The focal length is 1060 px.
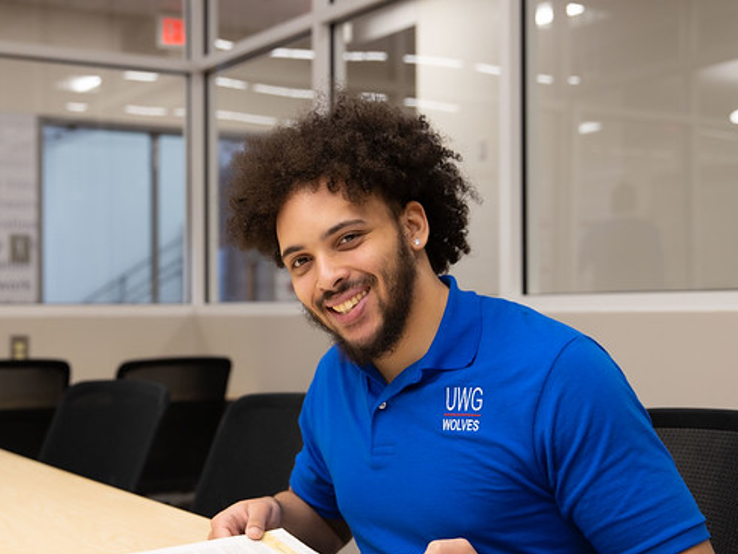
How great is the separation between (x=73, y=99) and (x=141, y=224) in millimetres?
714

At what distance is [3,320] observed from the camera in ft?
16.2

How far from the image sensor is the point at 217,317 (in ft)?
17.4

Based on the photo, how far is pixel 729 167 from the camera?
3042 millimetres

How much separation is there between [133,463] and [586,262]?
1.67 metres

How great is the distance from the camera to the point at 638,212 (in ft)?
10.8

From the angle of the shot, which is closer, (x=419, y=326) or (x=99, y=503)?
(x=419, y=326)

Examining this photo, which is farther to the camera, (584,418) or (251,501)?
(251,501)

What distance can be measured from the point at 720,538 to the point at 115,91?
4.46 m

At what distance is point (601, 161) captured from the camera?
11.2 feet

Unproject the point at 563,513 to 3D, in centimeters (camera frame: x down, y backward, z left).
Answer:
(30, -134, -24)

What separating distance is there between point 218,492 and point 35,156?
3.42 m

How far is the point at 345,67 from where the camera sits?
456 cm

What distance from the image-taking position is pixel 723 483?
1539 mm

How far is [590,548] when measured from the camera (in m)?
1.38

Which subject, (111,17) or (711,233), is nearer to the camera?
(711,233)

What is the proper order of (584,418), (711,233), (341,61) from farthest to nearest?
(341,61) → (711,233) → (584,418)

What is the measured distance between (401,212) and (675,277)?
1.80 meters

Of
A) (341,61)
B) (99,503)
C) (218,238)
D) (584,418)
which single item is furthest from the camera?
(218,238)

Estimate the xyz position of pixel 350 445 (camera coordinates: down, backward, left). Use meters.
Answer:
(0.24, -1.50, 0.03)

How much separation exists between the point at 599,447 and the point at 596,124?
232 centimetres

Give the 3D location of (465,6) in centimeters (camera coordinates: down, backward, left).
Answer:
(-98, -396, -35)

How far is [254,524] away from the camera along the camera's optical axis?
4.94ft
